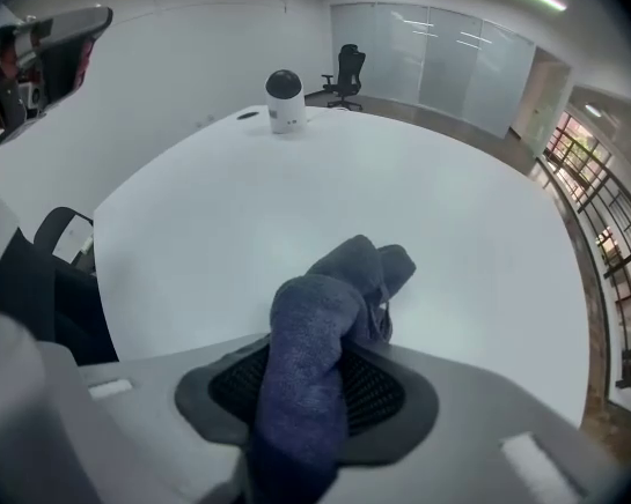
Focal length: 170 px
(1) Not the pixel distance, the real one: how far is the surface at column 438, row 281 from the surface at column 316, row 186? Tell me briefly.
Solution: Around 15.3 cm.
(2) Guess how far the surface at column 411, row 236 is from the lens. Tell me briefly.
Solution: About 14.8 cm from the camera.
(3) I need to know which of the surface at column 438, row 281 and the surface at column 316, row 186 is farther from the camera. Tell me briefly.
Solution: Probably the surface at column 316, row 186.
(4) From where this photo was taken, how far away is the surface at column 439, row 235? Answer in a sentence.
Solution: That's 14.7 cm.
